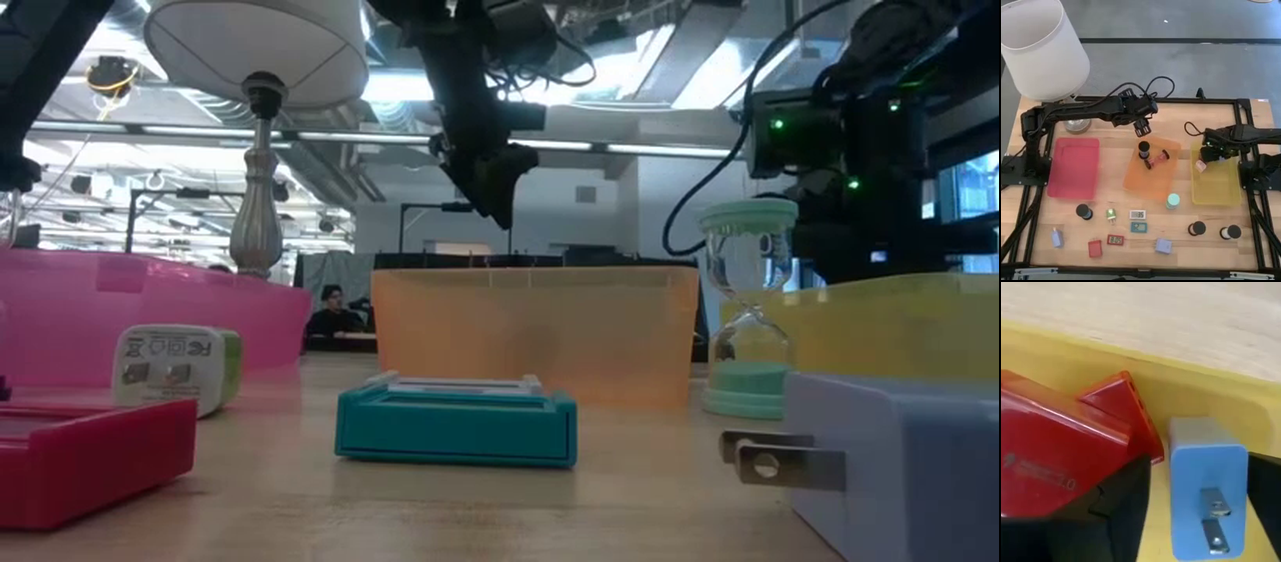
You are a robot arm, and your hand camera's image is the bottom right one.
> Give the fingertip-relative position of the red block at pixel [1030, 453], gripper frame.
My fingers reach the red block at pixel [1030, 453] once I move 6.0 centimetres to the left, 1.5 centimetres up and 1.9 centimetres back.
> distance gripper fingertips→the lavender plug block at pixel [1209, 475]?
Distance from the claw tips to the lavender plug block at pixel [1209, 475] is estimated at 2.3 centimetres.
